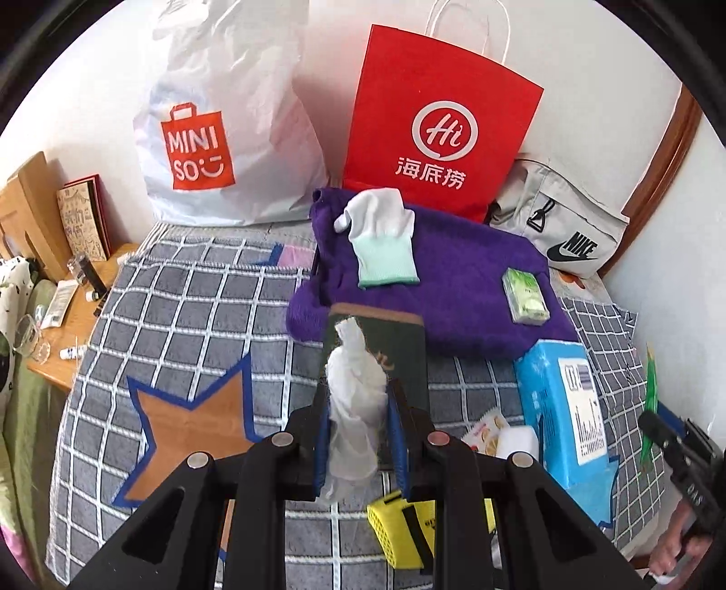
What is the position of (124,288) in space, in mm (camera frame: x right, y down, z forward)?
(-276, -32, 242)

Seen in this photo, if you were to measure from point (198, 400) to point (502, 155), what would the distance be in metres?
0.45

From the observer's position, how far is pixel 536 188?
0.35 m

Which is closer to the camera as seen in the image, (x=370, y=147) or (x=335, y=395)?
(x=335, y=395)

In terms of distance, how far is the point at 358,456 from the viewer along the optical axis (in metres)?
0.09

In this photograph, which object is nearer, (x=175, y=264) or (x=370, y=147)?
(x=175, y=264)

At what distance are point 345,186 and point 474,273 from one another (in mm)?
216

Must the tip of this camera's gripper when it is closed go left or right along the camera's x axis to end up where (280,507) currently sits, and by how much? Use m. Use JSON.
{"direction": "left", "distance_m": 0.019}

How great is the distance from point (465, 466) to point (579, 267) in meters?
0.56

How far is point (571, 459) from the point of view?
17.5 cm

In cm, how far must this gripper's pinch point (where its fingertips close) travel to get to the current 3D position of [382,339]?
7.9

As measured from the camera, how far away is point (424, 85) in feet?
0.76

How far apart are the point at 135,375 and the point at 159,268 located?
0.432ft

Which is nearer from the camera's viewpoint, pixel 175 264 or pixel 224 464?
pixel 224 464

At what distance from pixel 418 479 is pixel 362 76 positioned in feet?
1.16

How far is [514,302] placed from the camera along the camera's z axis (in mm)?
325

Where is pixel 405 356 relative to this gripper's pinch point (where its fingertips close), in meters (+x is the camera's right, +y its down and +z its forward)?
(0.035, -0.005, 0.072)

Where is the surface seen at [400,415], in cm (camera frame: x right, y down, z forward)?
(1.4, 3.4, 8.9)

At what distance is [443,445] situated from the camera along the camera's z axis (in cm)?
7.2

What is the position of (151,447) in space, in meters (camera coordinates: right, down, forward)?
(-0.177, 0.112, 0.170)

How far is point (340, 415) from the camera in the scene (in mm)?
99

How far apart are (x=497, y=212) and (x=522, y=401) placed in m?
0.31

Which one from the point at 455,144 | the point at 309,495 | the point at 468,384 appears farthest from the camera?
the point at 455,144

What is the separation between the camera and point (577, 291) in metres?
0.42

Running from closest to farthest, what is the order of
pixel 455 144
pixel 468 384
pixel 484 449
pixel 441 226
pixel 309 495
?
pixel 309 495, pixel 484 449, pixel 468 384, pixel 455 144, pixel 441 226

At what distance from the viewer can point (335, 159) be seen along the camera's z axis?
16.18 inches

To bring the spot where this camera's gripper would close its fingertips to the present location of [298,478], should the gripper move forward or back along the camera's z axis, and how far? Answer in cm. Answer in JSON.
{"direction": "back", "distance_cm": 6.6}
